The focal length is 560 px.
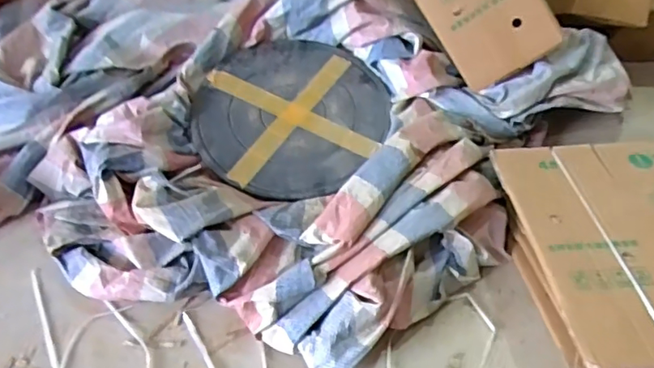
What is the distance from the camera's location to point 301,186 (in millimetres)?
1046

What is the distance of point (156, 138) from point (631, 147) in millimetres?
854

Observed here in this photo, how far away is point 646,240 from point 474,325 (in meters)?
0.29

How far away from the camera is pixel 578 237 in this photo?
0.87 metres

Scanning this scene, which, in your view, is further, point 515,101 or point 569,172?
point 515,101

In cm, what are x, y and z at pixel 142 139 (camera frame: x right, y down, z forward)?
(-32.9, -8.0, 100.5)

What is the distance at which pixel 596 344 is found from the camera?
2.554 ft

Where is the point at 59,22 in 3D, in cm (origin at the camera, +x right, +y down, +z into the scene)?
(-54.9, -33.2, 115.6)

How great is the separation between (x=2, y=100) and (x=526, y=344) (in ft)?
3.49

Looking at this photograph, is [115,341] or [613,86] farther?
[613,86]

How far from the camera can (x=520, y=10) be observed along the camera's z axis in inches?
40.03

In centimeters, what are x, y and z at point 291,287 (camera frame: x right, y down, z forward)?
(-5.5, 15.9, 87.1)

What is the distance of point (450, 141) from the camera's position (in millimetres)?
1008

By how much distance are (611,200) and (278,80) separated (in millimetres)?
635

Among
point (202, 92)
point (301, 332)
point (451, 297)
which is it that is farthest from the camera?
point (202, 92)

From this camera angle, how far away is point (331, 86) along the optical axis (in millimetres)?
1117

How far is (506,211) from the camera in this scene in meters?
0.98

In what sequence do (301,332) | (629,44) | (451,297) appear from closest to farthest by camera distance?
1. (301,332)
2. (451,297)
3. (629,44)

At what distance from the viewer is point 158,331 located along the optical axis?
901 millimetres

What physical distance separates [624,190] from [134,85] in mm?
917

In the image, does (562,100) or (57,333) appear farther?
(562,100)

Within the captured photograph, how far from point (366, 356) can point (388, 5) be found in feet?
2.23

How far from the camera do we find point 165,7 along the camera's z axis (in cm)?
112.8
